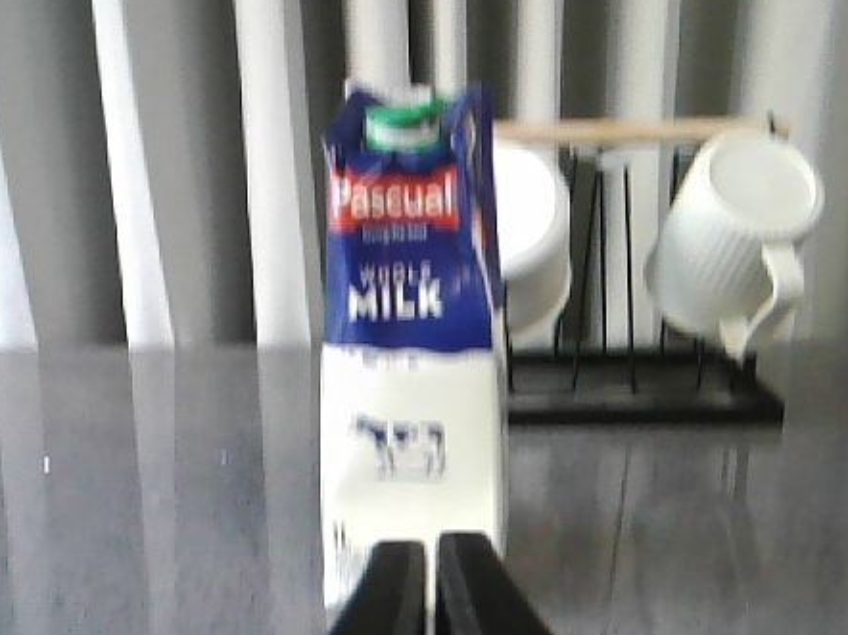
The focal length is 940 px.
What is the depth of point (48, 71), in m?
0.738
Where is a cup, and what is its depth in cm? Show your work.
Position in the image: (726, 277)
Edges: (695, 333), (790, 144)
Span in the image = √((790 − 695)² + (333 − 144)²) = 212 px
Physical span ≈ 12.3 cm
Depth = focal length × physical span ÷ span in the image = 940 × 12.3 ÷ 212 = 54.5 cm
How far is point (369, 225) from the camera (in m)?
0.344
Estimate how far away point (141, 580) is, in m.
0.418
